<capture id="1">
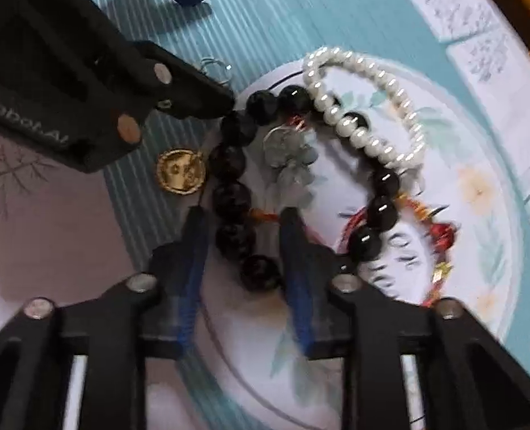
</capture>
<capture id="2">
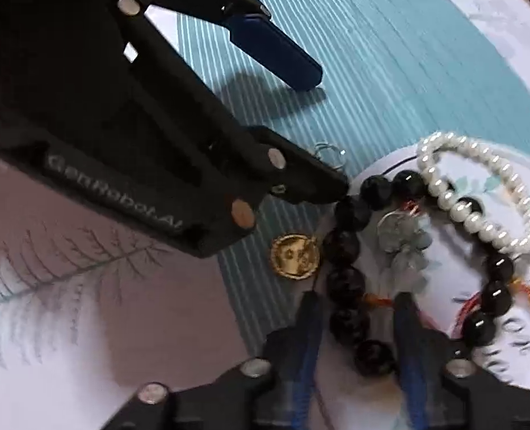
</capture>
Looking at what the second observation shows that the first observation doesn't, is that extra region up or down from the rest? up
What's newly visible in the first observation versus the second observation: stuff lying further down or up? down
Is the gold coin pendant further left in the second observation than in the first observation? no
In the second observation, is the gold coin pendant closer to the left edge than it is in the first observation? no
